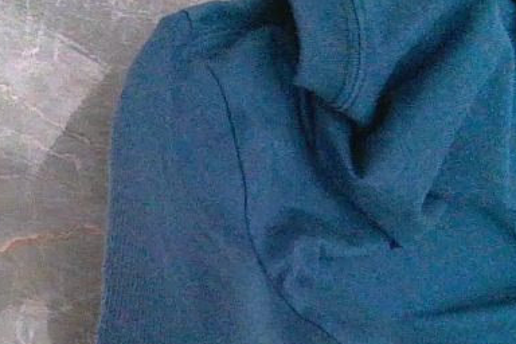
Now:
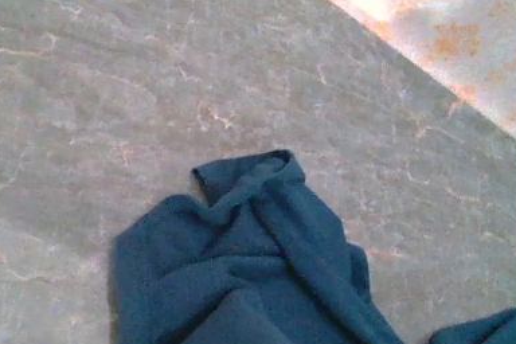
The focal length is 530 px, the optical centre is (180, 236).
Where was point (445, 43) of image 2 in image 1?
out of view
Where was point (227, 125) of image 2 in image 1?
out of view
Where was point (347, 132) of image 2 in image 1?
out of view
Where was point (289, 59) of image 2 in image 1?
out of view
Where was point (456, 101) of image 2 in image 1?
out of view
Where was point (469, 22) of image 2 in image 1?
out of view
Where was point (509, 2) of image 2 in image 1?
out of view
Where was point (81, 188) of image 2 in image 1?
out of view
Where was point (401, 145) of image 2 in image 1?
out of view
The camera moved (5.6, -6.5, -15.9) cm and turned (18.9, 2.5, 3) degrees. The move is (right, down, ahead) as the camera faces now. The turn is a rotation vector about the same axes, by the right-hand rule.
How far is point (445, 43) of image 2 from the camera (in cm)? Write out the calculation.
Match in image 1: out of view, so can't triangulate
Estimated depth ~ 61.1 cm
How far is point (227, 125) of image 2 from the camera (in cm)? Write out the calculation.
Match in image 1: out of view, so can't triangulate
Estimated depth ~ 50.3 cm
